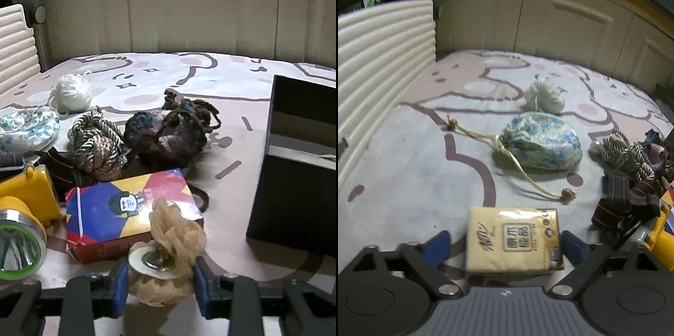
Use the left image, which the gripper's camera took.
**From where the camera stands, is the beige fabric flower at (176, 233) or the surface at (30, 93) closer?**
beige fabric flower at (176, 233)

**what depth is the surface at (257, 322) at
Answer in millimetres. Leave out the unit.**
62

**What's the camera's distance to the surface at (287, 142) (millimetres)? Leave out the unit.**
303

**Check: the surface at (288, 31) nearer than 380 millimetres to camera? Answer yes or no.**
No.

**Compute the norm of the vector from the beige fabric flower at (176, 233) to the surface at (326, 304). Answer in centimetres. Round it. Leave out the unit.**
7

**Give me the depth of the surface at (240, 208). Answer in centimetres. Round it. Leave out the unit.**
23

